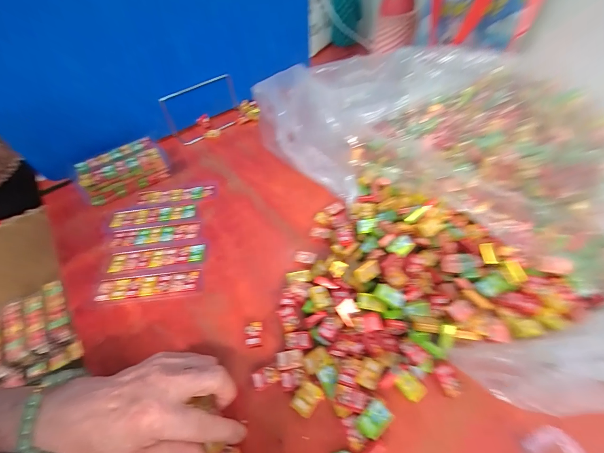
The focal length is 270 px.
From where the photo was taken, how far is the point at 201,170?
48.9 cm

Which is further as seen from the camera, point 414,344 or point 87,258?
point 87,258

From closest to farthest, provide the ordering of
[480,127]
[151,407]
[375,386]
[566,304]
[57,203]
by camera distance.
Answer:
[151,407] < [375,386] < [566,304] < [480,127] < [57,203]

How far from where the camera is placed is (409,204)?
34.8 centimetres

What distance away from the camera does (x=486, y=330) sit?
28.0 centimetres

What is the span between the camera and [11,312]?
1.884 ft

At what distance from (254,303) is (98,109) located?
0.48 meters

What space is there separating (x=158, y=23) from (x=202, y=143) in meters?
0.21

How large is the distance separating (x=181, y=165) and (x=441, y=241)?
448 millimetres

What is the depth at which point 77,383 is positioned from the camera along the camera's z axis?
238 mm

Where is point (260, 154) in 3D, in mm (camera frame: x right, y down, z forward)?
(-77, -133, 500)

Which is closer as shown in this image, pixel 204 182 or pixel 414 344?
pixel 414 344

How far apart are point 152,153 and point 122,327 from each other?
11.08 inches

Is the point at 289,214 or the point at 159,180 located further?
the point at 159,180

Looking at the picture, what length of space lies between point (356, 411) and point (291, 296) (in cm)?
12.8

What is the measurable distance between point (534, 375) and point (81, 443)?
0.36 meters

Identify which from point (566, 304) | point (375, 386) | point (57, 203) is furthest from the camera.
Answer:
point (57, 203)

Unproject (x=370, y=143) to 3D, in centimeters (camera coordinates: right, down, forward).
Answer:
(10.2, -12.4, 40.3)

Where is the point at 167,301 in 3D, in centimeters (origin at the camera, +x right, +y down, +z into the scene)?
(-16.2, 9.0, 32.6)

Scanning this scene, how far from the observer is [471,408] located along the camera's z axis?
0.802 feet

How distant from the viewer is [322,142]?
42.6 cm

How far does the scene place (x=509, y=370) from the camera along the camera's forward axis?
23.6 centimetres

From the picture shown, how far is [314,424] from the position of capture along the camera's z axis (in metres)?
0.24
